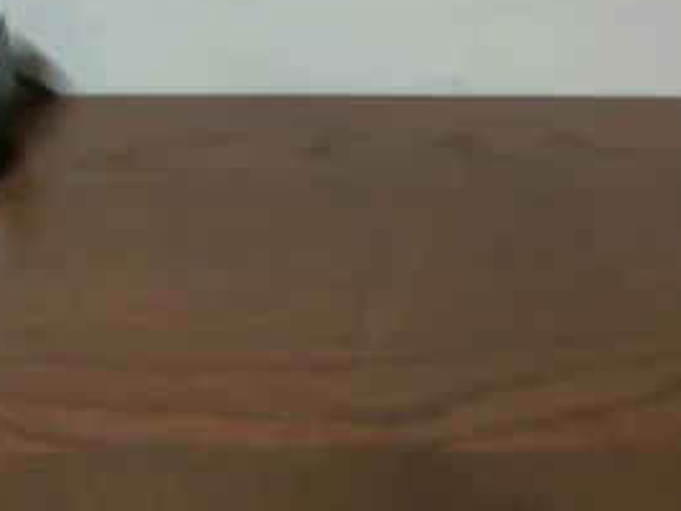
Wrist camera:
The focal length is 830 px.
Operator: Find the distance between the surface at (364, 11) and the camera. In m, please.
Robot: 0.564 meters.
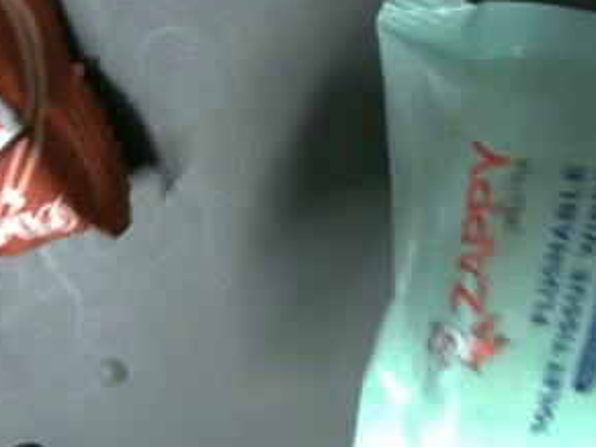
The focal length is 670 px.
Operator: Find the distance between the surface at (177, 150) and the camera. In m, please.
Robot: 0.136 meters.
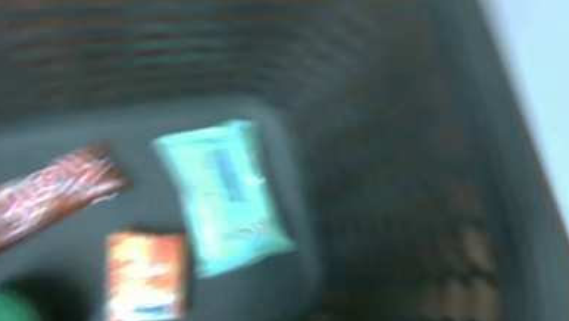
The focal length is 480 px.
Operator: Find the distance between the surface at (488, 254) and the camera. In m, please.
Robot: 0.278 meters.
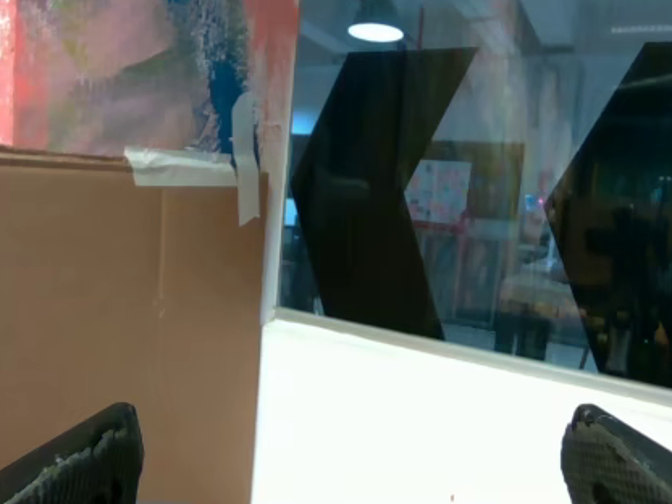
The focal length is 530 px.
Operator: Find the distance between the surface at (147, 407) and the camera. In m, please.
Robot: 0.687 meters.
